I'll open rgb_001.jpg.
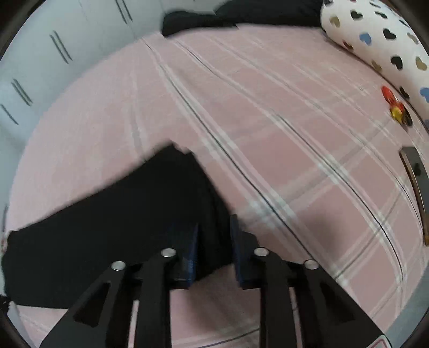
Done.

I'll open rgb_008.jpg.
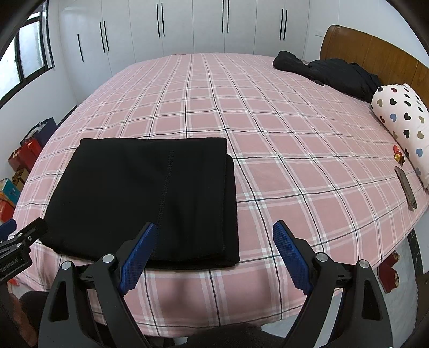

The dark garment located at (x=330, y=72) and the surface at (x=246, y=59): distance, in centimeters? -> around 59.7 cm
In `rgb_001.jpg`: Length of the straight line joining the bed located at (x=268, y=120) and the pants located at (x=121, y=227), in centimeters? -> around 20.5 cm
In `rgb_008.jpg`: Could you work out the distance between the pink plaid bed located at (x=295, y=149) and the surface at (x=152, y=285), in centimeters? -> around 34.8 cm
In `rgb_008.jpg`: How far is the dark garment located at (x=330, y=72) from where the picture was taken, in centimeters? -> around 71.7 cm
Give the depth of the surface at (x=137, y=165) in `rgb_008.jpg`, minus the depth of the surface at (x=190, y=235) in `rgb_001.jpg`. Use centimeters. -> 15.7 cm
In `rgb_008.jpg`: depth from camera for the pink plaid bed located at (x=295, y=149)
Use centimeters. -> around 32.0 cm
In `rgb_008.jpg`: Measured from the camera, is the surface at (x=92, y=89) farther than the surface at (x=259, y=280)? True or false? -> true
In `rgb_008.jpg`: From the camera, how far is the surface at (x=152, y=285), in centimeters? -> around 15.8 cm
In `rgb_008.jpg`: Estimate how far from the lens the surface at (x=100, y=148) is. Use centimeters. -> around 28.1 cm
